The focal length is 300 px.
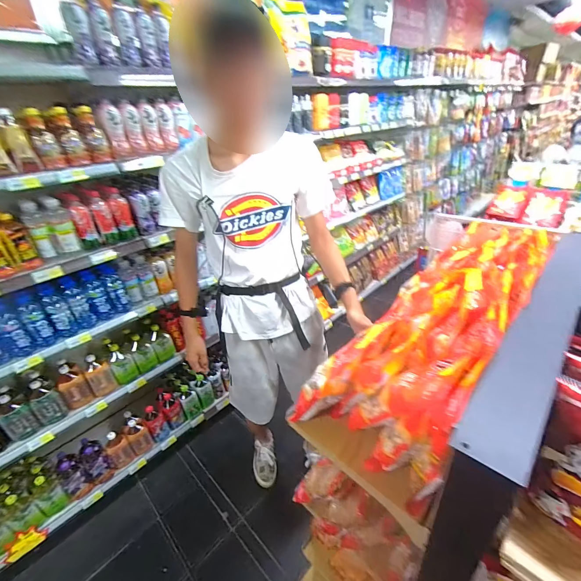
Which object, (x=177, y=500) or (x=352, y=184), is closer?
(x=177, y=500)

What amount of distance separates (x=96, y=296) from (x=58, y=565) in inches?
47.19

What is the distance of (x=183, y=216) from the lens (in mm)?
967

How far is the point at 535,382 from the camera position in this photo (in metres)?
0.351

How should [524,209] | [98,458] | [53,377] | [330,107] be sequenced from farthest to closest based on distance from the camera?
[330,107] > [524,209] > [98,458] > [53,377]

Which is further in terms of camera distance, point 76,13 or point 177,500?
point 177,500

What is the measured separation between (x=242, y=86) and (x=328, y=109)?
1.358 m

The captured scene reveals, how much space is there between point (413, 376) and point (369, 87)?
2.374 meters

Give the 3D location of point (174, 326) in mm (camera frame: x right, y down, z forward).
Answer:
(-609, 190, 1579)

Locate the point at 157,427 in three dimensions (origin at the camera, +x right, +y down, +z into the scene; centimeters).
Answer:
(-71.5, 73.4, 161.4)

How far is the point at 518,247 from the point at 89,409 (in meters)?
1.728

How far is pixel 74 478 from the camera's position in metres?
1.389

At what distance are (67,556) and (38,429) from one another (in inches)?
23.97

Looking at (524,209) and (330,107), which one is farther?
(330,107)

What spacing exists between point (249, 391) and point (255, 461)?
647mm

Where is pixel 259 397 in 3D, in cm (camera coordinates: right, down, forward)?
(-13.0, 44.2, 124.5)

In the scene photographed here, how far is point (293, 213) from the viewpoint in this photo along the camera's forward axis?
37.98 inches

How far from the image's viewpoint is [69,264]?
1.183 meters

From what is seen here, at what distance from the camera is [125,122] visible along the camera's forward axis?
1.174 meters

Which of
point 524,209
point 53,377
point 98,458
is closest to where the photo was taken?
point 53,377

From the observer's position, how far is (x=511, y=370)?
0.372 m

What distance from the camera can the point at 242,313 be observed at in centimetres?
105.0

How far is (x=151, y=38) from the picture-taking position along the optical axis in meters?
1.159
